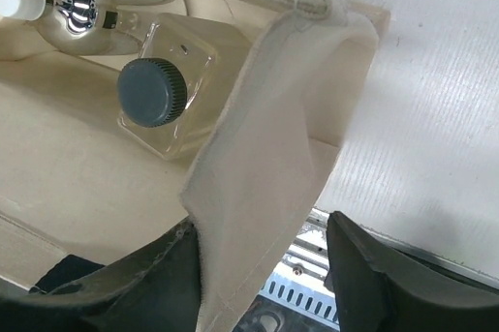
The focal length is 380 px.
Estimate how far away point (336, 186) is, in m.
0.365
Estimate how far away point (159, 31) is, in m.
0.198
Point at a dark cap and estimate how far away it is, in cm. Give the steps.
Pixel: (152, 91)
Edges: (152, 58), (152, 127)
Span in the image = 127 - 58 = 69 px
Real span ≈ 3.4 cm
Distance = focal length × real span / span in the image = 380 × 3.4 / 69 = 18.7 cm
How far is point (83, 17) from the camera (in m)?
0.255
